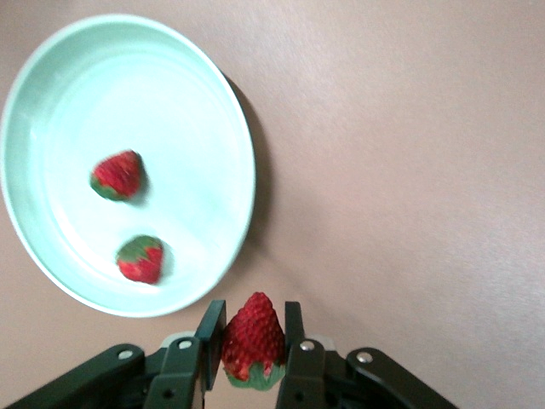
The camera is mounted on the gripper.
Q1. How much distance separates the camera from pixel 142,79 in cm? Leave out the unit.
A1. 22.8

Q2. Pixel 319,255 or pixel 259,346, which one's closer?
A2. pixel 259,346

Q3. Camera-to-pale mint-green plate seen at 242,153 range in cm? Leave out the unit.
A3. 20.4

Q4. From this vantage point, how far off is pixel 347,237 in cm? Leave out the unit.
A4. 21.2

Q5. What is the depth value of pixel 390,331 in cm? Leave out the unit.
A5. 21.3

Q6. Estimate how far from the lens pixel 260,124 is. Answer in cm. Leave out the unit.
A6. 21.6

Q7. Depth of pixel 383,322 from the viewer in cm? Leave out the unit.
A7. 21.3

